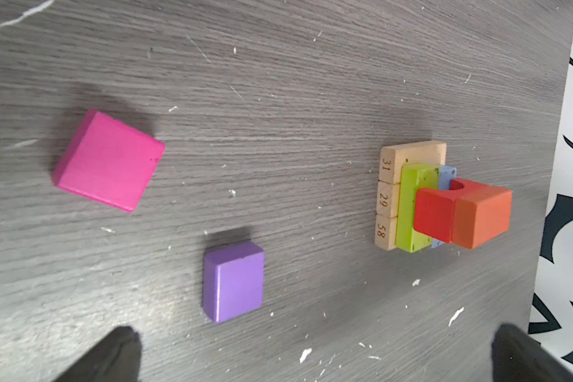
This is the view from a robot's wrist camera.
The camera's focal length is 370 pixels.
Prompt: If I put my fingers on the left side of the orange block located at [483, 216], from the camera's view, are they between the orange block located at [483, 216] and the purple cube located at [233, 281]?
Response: Yes

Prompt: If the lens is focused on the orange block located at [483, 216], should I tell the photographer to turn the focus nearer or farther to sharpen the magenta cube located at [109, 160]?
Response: Nearer

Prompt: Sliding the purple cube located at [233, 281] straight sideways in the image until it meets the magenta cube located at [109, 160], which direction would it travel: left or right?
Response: Left

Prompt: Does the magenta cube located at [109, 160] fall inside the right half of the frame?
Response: No

